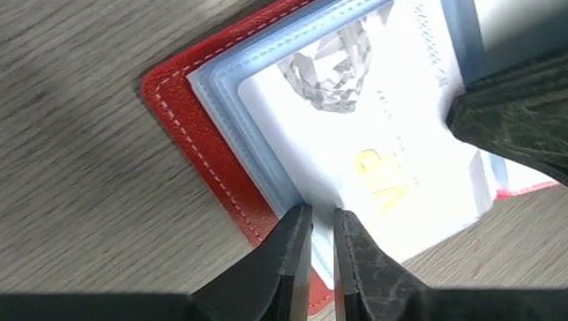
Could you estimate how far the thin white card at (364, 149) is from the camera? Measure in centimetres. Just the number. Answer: 14.3
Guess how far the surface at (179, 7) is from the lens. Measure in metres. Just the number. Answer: 0.121
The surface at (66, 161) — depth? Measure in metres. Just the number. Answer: 0.124
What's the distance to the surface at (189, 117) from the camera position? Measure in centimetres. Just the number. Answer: 13.0
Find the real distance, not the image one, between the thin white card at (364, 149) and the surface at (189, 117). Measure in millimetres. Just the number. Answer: 49
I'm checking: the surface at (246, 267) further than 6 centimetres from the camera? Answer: yep
